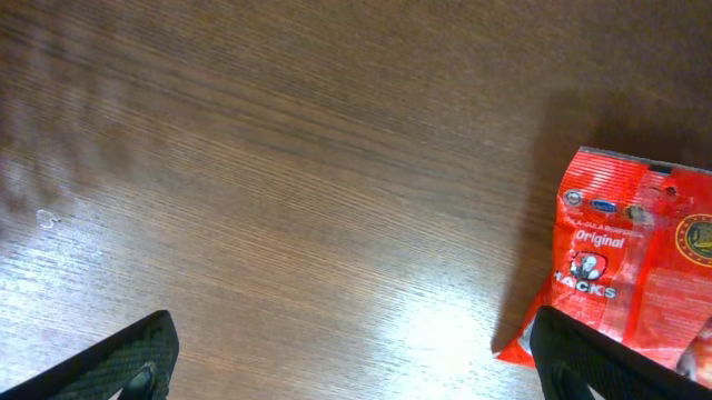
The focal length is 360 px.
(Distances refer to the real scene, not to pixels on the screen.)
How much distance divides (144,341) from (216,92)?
5.96 inches

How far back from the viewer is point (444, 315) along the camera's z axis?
25.5 centimetres

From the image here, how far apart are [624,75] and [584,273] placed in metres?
0.115

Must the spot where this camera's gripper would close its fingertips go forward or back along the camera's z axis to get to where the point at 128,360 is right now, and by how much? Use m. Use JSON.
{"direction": "back", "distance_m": 0.020}

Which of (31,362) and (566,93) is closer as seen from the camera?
(566,93)

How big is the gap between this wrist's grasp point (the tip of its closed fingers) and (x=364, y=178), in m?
0.132

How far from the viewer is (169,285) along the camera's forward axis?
0.784 ft

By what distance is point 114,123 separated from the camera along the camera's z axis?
202 mm

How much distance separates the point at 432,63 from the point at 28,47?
21.3 centimetres

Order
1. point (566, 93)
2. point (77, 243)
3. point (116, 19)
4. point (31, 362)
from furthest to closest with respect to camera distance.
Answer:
point (31, 362) → point (77, 243) → point (566, 93) → point (116, 19)

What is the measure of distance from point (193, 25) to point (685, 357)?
1.038 ft

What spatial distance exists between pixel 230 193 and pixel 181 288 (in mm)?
78

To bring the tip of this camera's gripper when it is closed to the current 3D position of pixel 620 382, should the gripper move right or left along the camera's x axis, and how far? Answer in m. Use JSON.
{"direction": "right", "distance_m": 0.049}

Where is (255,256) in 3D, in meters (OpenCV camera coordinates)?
(-0.066, 0.036, 0.234)

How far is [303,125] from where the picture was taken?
0.206 metres

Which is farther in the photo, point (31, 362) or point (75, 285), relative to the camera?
point (31, 362)

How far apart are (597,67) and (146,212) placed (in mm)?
278

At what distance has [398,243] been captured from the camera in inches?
9.22

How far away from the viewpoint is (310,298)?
0.246 metres

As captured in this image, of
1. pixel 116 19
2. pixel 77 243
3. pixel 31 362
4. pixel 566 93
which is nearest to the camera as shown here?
pixel 116 19

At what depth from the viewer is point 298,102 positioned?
0.201 metres

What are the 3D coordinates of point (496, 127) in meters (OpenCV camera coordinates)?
(0.081, -0.043, 0.210)

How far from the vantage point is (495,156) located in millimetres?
216

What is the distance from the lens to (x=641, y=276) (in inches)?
7.61

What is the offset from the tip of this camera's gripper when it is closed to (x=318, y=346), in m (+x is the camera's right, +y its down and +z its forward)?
(-0.027, 0.071, 0.165)

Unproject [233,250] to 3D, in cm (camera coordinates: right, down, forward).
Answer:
(-8.0, 3.2, 23.2)

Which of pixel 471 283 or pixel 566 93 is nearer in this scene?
pixel 566 93
